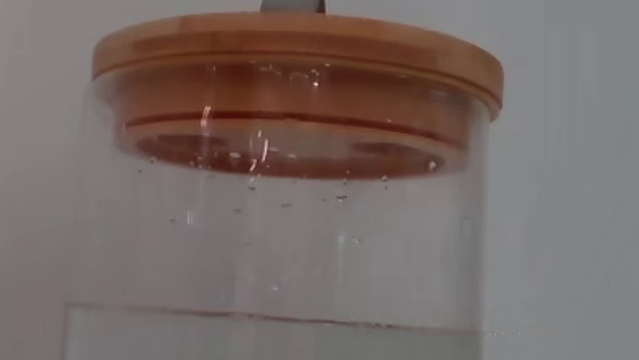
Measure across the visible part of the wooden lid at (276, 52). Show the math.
True size ≈ 12.8 cm
Edges: (108, 36), (501, 74)
Apparent size = sqrt((501 - 108)^2 + (74 - 36)^2) = 395 px
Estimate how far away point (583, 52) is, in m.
0.500
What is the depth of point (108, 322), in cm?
31.0
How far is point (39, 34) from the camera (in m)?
0.440
